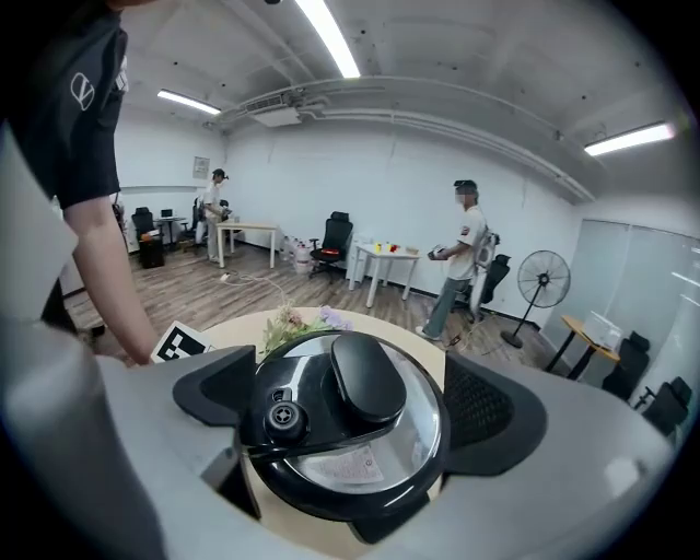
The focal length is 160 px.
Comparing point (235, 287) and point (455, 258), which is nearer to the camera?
point (455, 258)

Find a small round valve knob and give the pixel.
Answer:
(286,416)

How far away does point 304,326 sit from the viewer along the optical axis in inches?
20.49

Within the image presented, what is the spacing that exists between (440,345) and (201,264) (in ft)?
13.236

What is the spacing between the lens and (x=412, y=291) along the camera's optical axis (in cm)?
301.6

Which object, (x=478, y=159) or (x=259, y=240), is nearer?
(x=478, y=159)

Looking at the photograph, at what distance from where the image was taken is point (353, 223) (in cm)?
300.9

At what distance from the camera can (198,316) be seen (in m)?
1.385

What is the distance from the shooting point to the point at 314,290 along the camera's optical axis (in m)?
2.467

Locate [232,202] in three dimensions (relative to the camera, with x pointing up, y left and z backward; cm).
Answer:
(199.1, 323.3, -383.8)

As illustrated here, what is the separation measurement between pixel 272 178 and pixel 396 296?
3.646 metres

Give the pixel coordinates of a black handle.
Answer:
(365, 377)

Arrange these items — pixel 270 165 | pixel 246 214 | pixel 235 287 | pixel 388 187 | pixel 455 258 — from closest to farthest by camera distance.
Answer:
pixel 455 258, pixel 235 287, pixel 388 187, pixel 270 165, pixel 246 214

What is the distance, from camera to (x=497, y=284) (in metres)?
2.112

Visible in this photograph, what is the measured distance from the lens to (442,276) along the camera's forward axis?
279.1 centimetres

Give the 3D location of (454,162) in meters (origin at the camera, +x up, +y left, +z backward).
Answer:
(1.896, -1.792, -2.195)

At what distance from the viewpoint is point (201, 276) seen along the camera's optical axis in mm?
2136

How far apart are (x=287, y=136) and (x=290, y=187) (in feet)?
4.086

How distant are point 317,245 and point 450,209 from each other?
2542 mm
